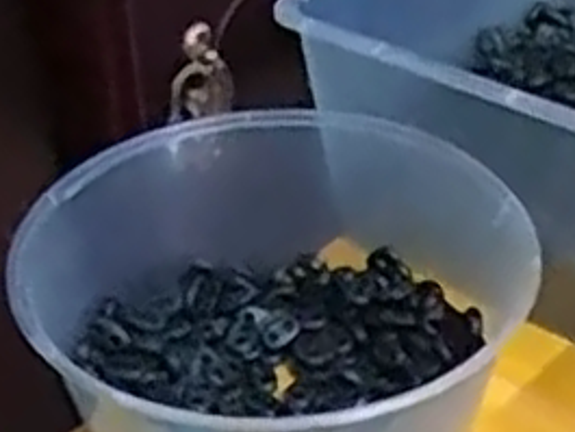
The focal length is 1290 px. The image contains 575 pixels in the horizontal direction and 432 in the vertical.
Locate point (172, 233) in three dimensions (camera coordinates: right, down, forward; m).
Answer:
(-0.057, 0.009, 0.649)

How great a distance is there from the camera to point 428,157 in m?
0.62

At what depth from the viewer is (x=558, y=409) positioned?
24.43 inches

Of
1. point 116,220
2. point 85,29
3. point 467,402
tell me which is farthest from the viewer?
point 85,29

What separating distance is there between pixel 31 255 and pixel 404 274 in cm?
18.7

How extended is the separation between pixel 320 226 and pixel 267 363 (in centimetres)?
8.9

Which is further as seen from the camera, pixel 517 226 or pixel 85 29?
pixel 85 29

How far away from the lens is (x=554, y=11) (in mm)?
864

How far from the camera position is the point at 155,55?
0.70 metres

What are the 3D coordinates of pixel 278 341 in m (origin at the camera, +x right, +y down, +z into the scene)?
(-0.004, 0.063, 0.648)

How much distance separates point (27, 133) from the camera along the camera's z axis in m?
0.71

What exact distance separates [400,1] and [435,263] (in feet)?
0.54

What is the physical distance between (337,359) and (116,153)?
147 mm

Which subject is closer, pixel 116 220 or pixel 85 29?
pixel 116 220

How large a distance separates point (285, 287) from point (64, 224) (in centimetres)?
12.7

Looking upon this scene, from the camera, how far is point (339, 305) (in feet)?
2.16

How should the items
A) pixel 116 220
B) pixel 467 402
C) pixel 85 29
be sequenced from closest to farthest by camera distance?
1. pixel 467 402
2. pixel 116 220
3. pixel 85 29

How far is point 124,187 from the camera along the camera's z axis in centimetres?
63.2

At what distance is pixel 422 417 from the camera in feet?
1.84

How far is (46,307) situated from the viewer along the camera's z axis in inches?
23.91

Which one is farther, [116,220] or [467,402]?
[116,220]

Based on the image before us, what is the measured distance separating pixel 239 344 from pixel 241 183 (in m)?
0.08

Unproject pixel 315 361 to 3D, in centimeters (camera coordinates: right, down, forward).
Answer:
(1.4, 7.2, 64.1)
